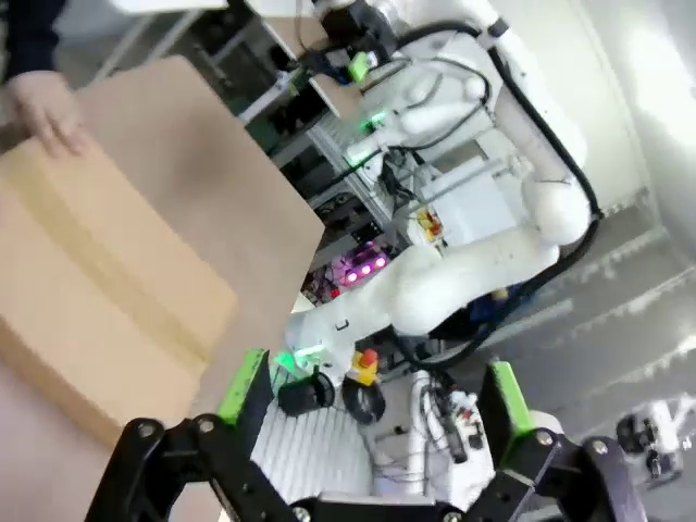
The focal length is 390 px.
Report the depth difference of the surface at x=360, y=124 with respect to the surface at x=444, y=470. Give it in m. Roughly 1.2 metres farther from the camera.
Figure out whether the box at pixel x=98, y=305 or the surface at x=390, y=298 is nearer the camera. The box at pixel x=98, y=305 is closer to the camera.
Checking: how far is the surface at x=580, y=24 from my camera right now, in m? Around 2.2 metres.
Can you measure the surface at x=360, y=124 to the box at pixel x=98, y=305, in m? Just about 2.0 metres.
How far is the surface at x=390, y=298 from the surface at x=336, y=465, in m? 0.4 metres or so.
